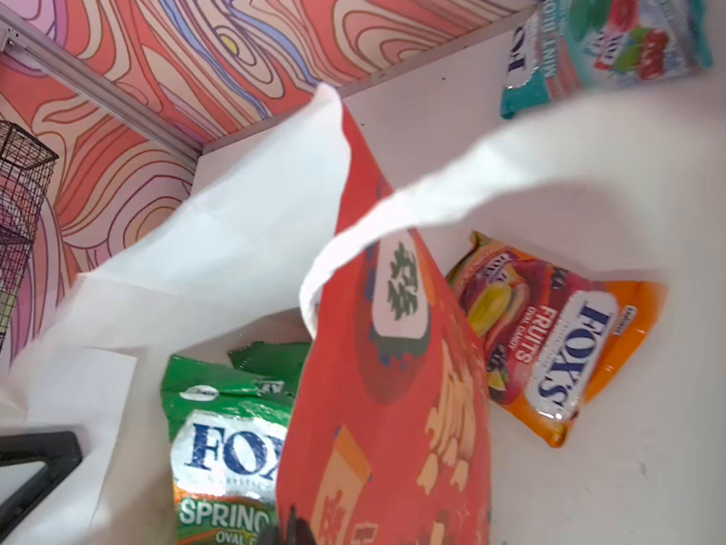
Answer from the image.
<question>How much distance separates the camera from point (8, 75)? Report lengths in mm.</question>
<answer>614 millimetres</answer>
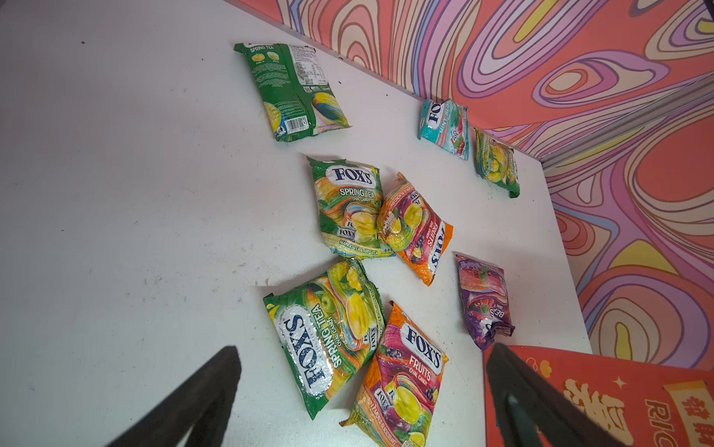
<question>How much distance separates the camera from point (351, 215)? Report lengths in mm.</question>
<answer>356 millimetres</answer>
